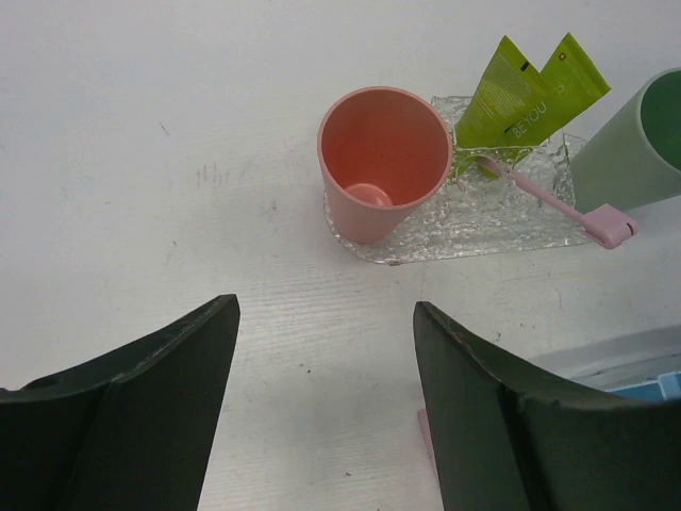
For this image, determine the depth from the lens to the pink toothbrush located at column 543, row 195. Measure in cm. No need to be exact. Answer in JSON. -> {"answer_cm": 31}
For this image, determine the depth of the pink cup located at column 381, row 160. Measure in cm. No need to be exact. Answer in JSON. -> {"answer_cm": 36}
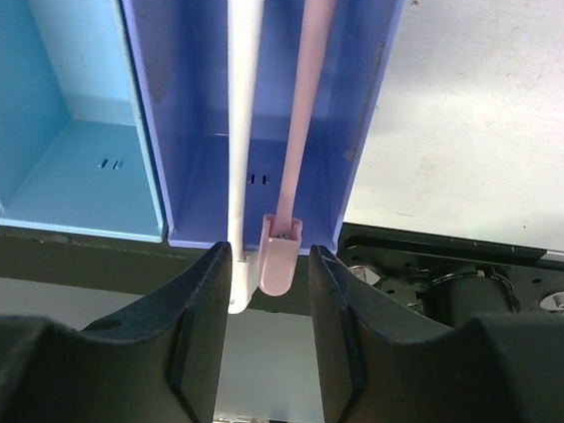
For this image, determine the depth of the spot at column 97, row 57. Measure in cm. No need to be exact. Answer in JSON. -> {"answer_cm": 19}
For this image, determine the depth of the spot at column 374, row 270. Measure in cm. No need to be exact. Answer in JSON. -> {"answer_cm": 29}
